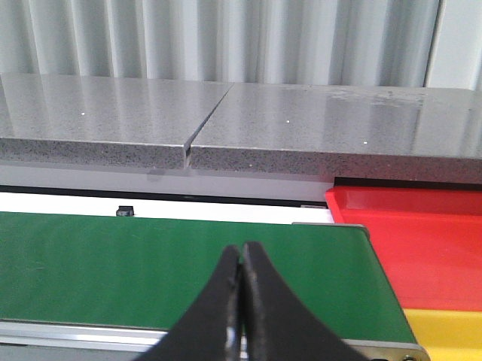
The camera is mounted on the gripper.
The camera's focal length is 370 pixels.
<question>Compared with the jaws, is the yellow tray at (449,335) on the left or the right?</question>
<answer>Right, no doubt.</answer>
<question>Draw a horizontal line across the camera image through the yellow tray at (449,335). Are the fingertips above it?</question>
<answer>Yes.</answer>
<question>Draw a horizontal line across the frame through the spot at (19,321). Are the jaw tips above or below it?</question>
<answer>In the frame, the jaw tips are above the spot at (19,321).</answer>
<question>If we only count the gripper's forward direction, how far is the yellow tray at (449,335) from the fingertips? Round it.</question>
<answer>That'd be 16 centimetres.</answer>
